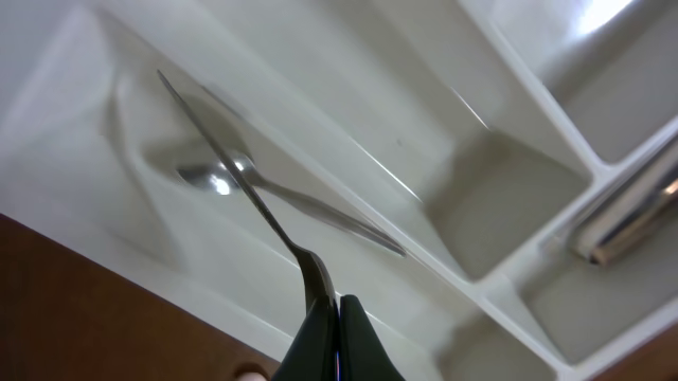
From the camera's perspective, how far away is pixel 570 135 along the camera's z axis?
0.481ft

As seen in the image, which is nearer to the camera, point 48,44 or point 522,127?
point 48,44

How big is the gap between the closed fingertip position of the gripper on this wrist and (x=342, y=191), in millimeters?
105

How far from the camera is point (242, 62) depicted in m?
0.16

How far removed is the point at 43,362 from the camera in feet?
0.74

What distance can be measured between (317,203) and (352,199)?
0.068 feet

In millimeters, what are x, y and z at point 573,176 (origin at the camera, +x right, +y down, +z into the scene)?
(111, -7, 163)

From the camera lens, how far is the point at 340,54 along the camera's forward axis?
6.57 inches

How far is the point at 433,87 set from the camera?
0.582ft

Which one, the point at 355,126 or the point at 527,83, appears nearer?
the point at 527,83

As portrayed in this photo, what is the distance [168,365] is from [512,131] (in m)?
0.27

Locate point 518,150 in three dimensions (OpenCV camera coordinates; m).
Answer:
(0.097, -0.022, 0.186)

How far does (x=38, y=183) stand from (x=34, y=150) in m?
0.02

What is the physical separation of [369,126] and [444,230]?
2.90 inches

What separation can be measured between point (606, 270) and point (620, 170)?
0.10 m

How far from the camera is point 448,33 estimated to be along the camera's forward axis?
0.15 m

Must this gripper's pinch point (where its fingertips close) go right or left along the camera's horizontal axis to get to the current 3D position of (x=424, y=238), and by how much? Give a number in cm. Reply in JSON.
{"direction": "right", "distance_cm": 4.4}

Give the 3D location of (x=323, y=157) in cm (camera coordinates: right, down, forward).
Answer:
(-0.9, -1.9, 18.7)

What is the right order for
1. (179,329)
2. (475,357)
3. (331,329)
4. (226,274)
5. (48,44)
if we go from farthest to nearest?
(475,357), (179,329), (226,274), (48,44), (331,329)

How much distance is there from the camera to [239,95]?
169mm

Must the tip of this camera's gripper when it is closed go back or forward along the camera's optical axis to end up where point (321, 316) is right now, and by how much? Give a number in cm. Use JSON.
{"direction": "back", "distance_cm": 1.7}

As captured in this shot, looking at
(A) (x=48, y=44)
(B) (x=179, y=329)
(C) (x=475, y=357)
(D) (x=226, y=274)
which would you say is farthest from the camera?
(C) (x=475, y=357)

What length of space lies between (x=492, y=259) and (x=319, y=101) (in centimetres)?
11.8

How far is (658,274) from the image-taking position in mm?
201

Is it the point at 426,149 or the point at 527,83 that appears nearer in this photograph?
the point at 527,83

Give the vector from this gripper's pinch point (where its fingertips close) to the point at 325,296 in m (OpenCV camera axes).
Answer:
(-0.003, -0.006, -0.004)

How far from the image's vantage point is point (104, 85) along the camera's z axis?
0.509 feet
